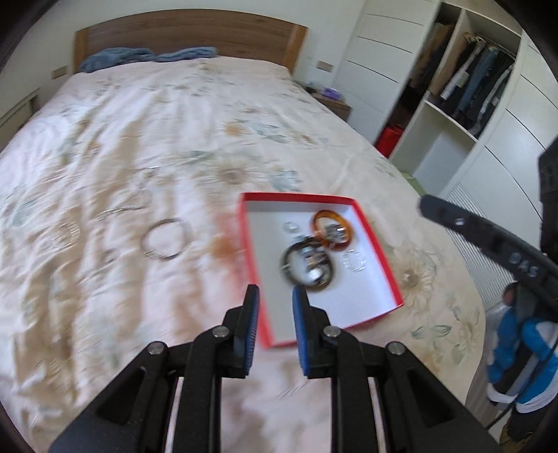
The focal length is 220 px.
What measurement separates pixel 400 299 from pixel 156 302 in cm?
32.6

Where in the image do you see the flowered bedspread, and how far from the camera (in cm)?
[140, 139], 37.8 cm

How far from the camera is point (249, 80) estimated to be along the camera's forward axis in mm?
929

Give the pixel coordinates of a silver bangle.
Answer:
[166,239]

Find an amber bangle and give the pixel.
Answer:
[333, 228]

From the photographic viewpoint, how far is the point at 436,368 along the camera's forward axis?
0.229m

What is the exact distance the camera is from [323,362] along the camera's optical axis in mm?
67

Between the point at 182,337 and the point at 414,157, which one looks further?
the point at 414,157

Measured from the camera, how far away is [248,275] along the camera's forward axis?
266 millimetres

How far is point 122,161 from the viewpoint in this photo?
1.030ft

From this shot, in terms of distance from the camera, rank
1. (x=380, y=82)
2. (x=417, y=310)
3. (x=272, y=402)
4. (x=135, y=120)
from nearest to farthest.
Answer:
(x=272, y=402)
(x=417, y=310)
(x=135, y=120)
(x=380, y=82)

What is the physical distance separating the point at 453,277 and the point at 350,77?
190.9cm

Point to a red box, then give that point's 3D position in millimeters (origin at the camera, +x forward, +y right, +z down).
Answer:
[375,240], at (319, 159, 10)

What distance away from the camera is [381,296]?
0.960ft

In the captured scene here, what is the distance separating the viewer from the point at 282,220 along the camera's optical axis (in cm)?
33.4

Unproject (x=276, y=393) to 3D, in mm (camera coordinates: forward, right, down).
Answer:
(183, 0, 170)

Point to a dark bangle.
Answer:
(307, 267)

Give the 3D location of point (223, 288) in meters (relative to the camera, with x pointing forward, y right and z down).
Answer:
(0.247, -0.064, 0.064)

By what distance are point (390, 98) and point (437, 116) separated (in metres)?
0.424

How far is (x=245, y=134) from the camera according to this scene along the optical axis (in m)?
0.482

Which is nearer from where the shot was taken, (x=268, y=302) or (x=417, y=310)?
(x=268, y=302)

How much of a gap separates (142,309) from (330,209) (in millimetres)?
328
